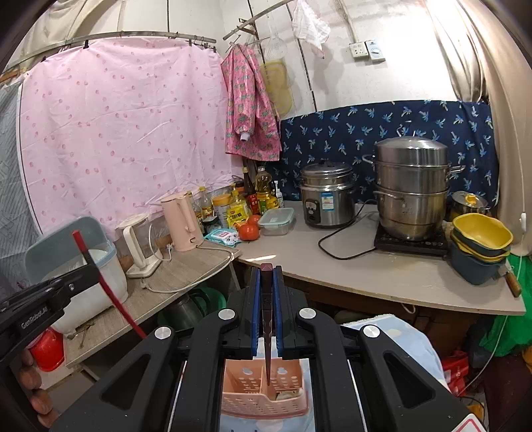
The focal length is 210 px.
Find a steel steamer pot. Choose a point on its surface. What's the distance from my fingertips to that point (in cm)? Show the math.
Where the fingertips would meet: at (269, 280), depth ≈ 12.9 cm
Steel steamer pot: at (328, 185), depth ≈ 79.6 cm
Ahead = object depth - fingertip depth = 79.6 - 12.9 = 66.7 cm
Right of the fingertips ≈ 24.2 cm
Down from the fingertips ≈ -19.1 cm
Total distance = √(ahead² + right² + down²) = √(66.7² + 24.2² + (-19.1)²) = 73.5 cm
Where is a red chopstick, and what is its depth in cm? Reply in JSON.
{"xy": [104, 285], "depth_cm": 13.3}
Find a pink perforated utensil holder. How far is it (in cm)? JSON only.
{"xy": [248, 398], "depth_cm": 21.4}
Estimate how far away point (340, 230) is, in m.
0.848
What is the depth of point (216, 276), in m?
0.919
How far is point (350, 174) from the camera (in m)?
0.807
